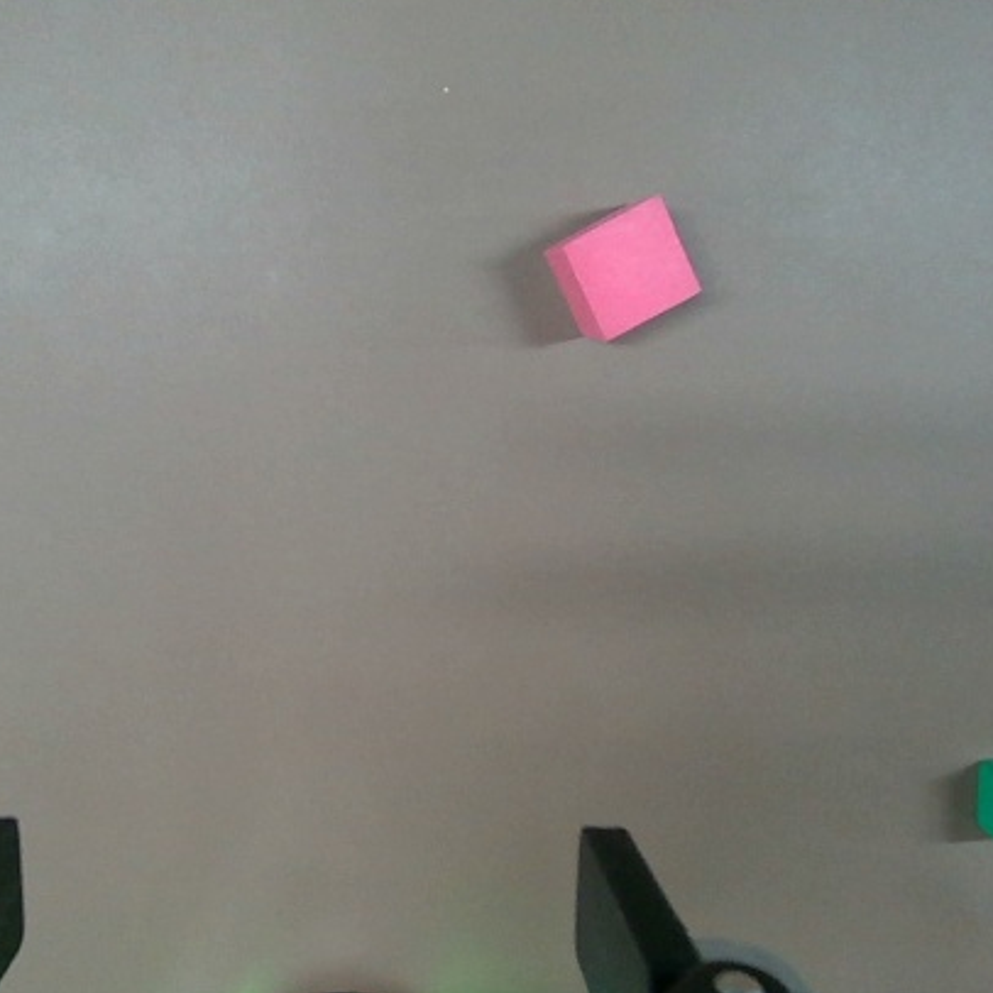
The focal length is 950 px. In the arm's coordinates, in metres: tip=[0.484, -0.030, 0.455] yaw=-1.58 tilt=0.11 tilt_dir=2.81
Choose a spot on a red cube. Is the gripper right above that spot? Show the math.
Red cube: pixel (622, 267)
Going straight down, the gripper lands at: (370, 479)
Error right in the image ~ 0.145 m
Error up in the image ~ 0.126 m
Image right, in the arm's axes = (cos(yaw), sin(yaw)) = (cos(-1.58), sin(-1.58)) = (-0.009, -1.000)
Image up, in the arm's axes = (-sin(yaw), cos(yaw)) = (1.000, -0.009)
Move = error right * image right + error up * image up = 0.145 * (-0.009, -1.000) + 0.126 * (1.000, -0.009) = (0.125, -0.146) m
New position = tip + move = (0.484, -0.030) + (0.125, -0.146) = (0.609, -0.176) m
Distance to move = sqrt(0.125**2 + (-0.146)**2) = 0.192 m
Lined up (within 0.02 m)? 0.192 >= 0.02, so no
